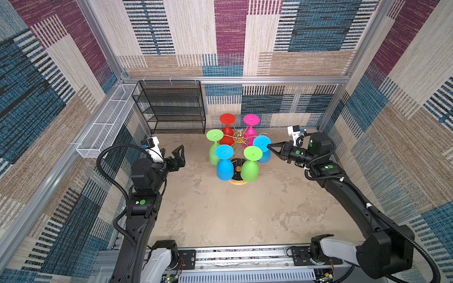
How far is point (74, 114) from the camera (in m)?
0.667
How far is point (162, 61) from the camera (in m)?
0.891
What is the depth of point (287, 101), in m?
1.107
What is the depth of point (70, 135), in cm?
64.8
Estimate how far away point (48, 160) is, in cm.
56.6
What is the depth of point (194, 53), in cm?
86.4
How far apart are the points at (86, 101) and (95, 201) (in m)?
0.422
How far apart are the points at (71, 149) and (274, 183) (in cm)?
89.7
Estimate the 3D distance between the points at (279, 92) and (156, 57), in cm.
68.6
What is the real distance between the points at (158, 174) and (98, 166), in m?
0.164
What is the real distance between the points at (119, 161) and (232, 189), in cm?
60.9
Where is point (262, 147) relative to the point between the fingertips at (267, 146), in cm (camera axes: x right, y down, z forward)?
-2.1, 0.5, -0.3
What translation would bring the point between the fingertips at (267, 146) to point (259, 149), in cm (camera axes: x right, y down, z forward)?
-3.7, 1.3, -1.8
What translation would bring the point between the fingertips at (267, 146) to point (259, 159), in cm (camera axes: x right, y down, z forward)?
-4.4, 5.3, -4.7
